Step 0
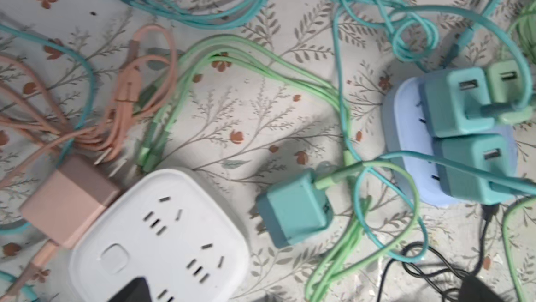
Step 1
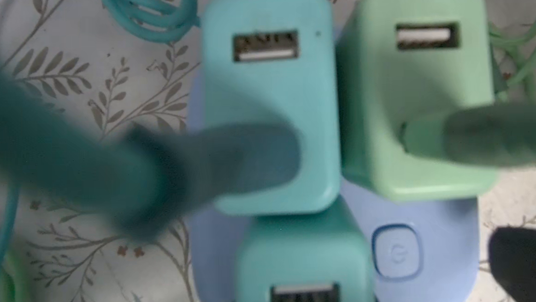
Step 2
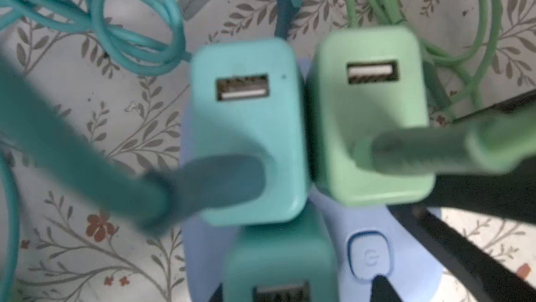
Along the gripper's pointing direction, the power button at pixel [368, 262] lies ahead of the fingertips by 0.6in.
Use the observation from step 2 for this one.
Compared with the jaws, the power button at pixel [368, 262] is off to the right.
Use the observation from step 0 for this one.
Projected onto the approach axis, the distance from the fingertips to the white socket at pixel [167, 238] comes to 3.7in.
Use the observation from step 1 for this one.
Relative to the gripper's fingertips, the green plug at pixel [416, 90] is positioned 0.9in right, 2.6in up and 0.3in back.
